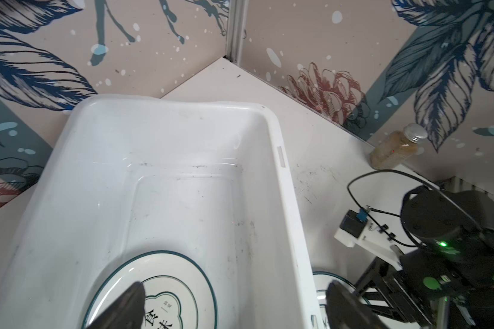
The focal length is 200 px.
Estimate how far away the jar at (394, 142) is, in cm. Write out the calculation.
True span ≈ 6.1 cm
Edges: (389, 134), (405, 158)
Span in the image = √((405 − 389)² + (158 − 134)²) = 29 px
Distance = focal length × true span ÷ span in the image = 200 × 6.1 ÷ 29 = 42.1 cm
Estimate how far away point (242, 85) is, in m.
0.603
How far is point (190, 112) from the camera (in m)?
0.342
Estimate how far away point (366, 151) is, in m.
0.534
